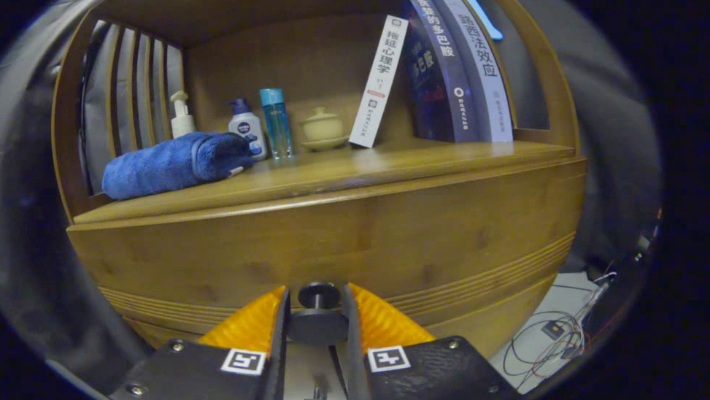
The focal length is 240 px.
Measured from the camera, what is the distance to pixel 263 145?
1.297 feet

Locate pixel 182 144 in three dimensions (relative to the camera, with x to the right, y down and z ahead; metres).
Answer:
(-0.168, -0.064, 0.186)

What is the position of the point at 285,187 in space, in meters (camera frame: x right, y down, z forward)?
(-0.040, -0.008, 0.135)

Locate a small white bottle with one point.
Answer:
(246, 131)

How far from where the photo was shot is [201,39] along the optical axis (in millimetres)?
328

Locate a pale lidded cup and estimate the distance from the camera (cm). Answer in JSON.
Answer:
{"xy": [322, 129], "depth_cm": 36.2}

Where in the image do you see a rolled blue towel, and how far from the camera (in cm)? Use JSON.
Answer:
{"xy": [174, 163], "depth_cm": 17.7}

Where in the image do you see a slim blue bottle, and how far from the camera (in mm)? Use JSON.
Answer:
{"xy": [276, 122], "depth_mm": 366}

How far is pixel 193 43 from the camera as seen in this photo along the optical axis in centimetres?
33.1

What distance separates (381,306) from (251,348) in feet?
0.224

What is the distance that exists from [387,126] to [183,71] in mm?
465

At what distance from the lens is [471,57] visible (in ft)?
0.692

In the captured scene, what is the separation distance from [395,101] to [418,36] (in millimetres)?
189

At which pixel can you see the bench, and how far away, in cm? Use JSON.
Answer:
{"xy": [357, 171], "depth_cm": 15.1}

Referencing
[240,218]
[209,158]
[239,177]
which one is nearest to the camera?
[240,218]

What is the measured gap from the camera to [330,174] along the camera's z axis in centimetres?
15.2

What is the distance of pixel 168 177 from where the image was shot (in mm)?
180

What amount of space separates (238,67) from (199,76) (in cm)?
9.8

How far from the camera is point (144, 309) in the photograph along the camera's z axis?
0.138 m

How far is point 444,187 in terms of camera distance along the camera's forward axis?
0.135m

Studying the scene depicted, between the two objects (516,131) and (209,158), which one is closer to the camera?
(209,158)

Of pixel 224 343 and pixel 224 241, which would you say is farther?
pixel 224 241

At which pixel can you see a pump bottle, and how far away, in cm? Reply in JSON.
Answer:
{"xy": [181, 116], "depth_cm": 32.1}
